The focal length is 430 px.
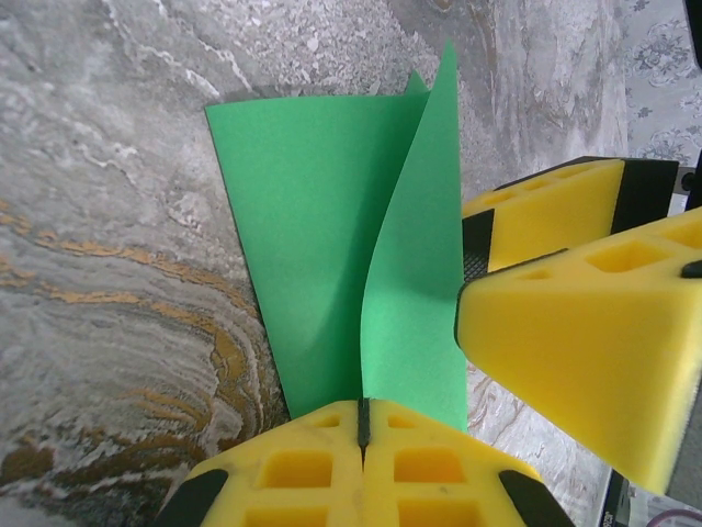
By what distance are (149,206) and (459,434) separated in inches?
2.47

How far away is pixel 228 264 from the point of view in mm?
78

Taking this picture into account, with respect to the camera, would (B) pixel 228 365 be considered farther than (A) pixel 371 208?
No

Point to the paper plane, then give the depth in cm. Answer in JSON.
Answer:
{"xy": [317, 219], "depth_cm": 9.1}

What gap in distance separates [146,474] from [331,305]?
46 millimetres

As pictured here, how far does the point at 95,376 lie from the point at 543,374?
0.07m

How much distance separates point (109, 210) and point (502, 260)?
0.337 ft

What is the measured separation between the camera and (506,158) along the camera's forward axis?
0.19m

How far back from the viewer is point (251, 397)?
0.270 feet

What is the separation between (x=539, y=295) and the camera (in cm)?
7.2

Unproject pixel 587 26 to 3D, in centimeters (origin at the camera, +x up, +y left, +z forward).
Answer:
(17.4, -17.0, 31.3)

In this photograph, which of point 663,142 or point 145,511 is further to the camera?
point 663,142

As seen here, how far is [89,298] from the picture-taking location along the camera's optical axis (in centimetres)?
6.0

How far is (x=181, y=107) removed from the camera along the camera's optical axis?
71 millimetres

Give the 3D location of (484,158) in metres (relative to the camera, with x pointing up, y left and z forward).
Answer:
(0.041, -0.050, 0.167)

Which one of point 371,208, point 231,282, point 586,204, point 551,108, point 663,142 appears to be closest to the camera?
point 231,282

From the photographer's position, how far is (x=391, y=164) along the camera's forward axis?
0.350ft

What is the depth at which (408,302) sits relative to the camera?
10.6 cm
